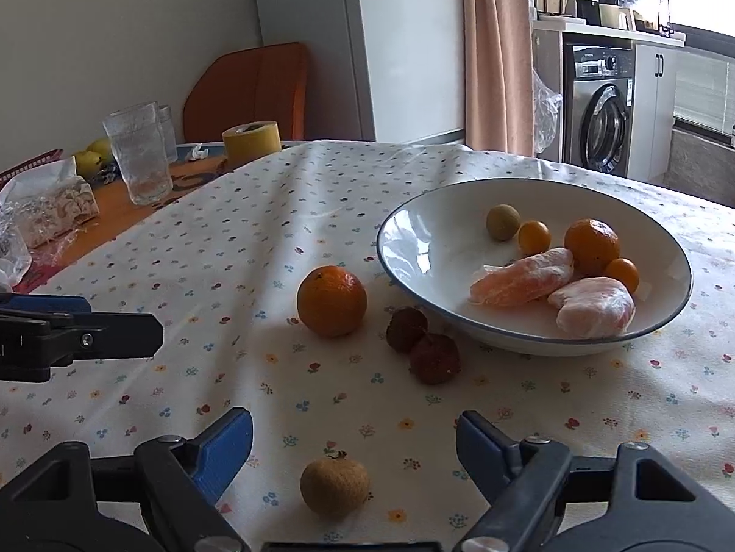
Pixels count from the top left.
If you walked around to the far side and faced the camera, would the yellow tape roll @ (248, 143) be on your left or right relative to the brown round fruit @ (435, 357)? Answer: right
Which side of the brown round fruit @ (435, 357) is the inner side, facing the yellow tape roll @ (248, 143), in the image, left or right? Answer: left
If a lamp at the camera lit two equally pale objects, which would get less light, the yellow tape roll @ (248, 143) or the brown round fruit @ (435, 357)? Answer: the yellow tape roll
Scanning the photo bottom row first and moving up, which gets encountered later, the brown round fruit @ (435, 357) or the yellow tape roll @ (248, 143)? Answer: the yellow tape roll
Is it correct to say that the brown round fruit @ (435, 357) sits nearer to the camera than the yellow tape roll @ (248, 143)? Answer: yes
